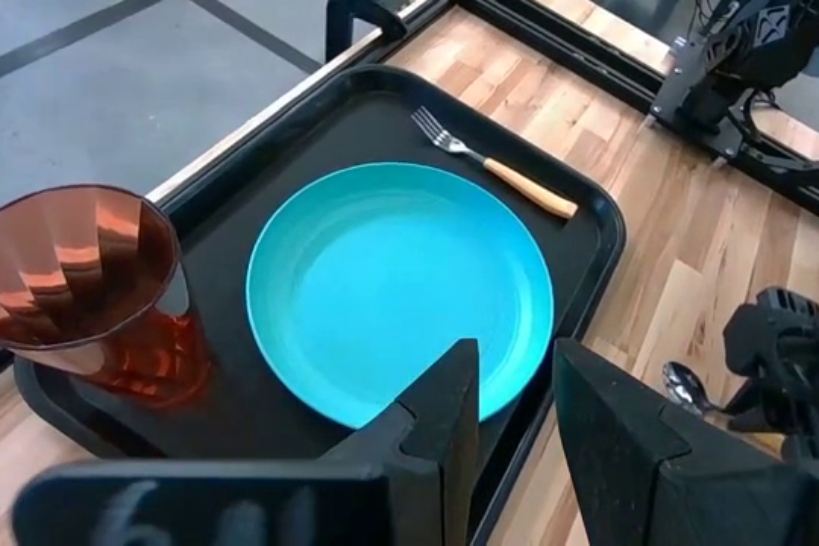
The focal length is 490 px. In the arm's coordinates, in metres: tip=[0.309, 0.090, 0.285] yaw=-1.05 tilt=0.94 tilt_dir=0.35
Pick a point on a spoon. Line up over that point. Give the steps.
Spoon: at (683, 384)
Going straight down, the gripper lands at: (398, 521)
Gap right in the picture ~ 0.252 m
Gap up in the picture ~ 0.120 m
Picture right, in the arm's axes = (cos(yaw), sin(yaw)) = (cos(-1.05), sin(-1.05)) = (0.498, -0.867)
Picture up, in the arm's axes = (-sin(yaw), cos(yaw)) = (0.867, 0.498)
Move = gap right * picture right + gap up * picture up = 0.252 * (0.498, -0.867) + 0.120 * (0.867, 0.498) = (0.230, -0.159) m
New position = tip + move = (0.309, 0.090) + (0.230, -0.159) = (0.539, -0.069) m
Distance to move = sqrt(0.230**2 + (-0.159)**2) = 0.280 m
Already lined up (within 0.02 m)? 0.280 >= 0.02, so no
